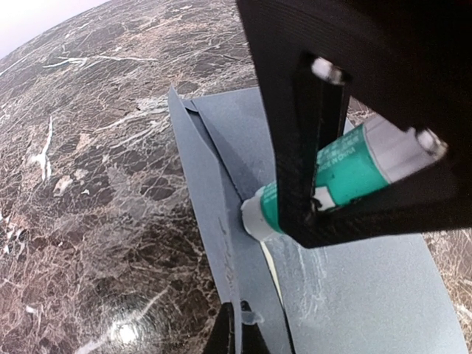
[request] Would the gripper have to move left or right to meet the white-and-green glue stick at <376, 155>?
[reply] right
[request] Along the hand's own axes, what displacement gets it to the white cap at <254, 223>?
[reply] 0.3 in right, 0.9 in up, 1.2 in forward
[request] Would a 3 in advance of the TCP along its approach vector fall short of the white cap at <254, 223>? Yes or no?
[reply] no
